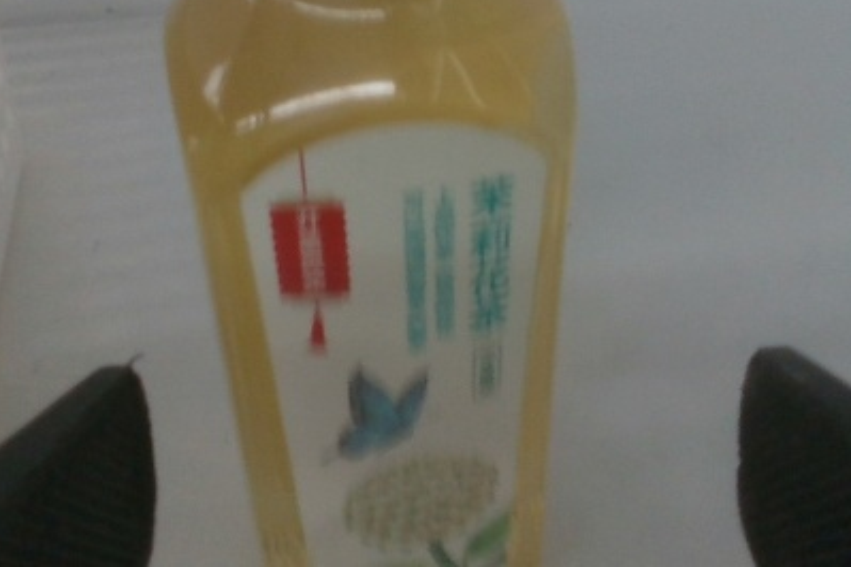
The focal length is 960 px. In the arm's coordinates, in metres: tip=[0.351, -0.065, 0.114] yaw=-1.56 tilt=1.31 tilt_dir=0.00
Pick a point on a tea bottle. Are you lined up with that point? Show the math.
Tea bottle: pixel (365, 227)
Where the gripper would land if lowered straight down: below the image
Offset right in the image ≈ -0.011 m
Offset up in the image ≈ 0.025 m
Image right, in the arm's axes = (cos(yaw), sin(yaw)) = (cos(-1.56), sin(-1.56)) = (0.011, -1.000)
Image up, in the arm's axes = (-sin(yaw), cos(yaw)) = (1.000, 0.011)
Move = offset right × image right + offset up × image up = -0.011 × (0.011, -1.000) + 0.025 × (1.000, 0.011) = (0.025, 0.011) m
New position = tip + move = (0.351, -0.065) + (0.025, 0.011) = (0.376, -0.054) m
Distance to move = √(0.025² + 0.011²) = 0.027 m
Lined up (within 0.02 m)? 0.027 ≥ 0.02, so no
